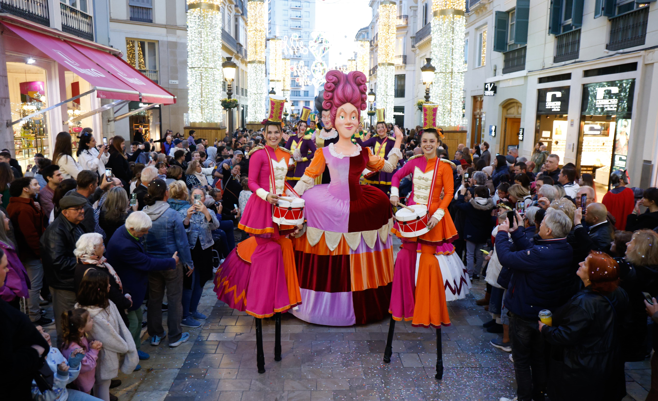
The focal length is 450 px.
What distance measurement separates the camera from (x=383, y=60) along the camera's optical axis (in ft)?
82.3

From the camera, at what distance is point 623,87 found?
1045 cm

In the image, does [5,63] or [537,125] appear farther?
[537,125]

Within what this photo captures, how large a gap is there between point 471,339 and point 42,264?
4368 millimetres

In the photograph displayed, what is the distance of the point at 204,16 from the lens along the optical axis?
1412cm

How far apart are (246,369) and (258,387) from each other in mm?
360

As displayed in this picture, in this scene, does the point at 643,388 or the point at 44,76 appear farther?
the point at 44,76

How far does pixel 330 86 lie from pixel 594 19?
10039 millimetres

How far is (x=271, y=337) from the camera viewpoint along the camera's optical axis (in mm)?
5004

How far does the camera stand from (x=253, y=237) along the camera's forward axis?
5.21 meters

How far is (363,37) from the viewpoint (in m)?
55.4

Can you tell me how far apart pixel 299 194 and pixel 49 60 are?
9805 millimetres

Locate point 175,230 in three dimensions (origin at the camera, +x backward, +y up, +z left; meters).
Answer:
(-4.55, -0.30, 1.55)

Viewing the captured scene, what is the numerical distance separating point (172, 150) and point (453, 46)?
939 cm

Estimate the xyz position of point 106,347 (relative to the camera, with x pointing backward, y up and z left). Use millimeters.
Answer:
(-3459, -1136, 1719)

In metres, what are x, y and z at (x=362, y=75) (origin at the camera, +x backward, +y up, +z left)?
(-4.86, 1.35, -0.37)

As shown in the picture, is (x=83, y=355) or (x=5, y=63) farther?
(x=5, y=63)

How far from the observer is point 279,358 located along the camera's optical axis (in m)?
4.48

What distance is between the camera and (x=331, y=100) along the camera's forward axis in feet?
15.9

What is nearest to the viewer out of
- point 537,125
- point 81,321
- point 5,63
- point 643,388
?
point 81,321

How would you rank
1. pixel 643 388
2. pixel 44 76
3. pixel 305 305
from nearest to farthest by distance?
pixel 643 388, pixel 305 305, pixel 44 76

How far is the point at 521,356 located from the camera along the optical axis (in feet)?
12.3

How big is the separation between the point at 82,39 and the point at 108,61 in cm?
87
